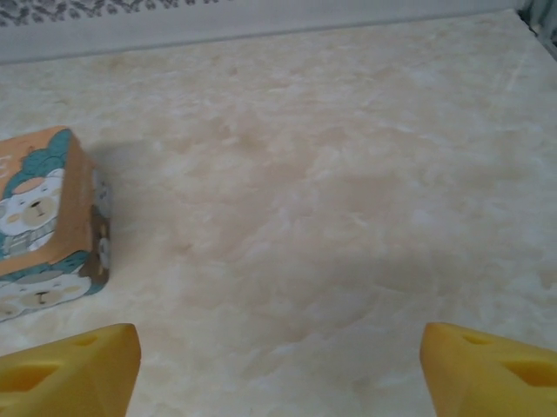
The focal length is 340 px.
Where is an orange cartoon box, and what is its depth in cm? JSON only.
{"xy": [55, 204], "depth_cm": 23.1}
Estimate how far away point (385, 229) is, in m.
0.274
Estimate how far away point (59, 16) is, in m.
0.511
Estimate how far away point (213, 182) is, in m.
0.326
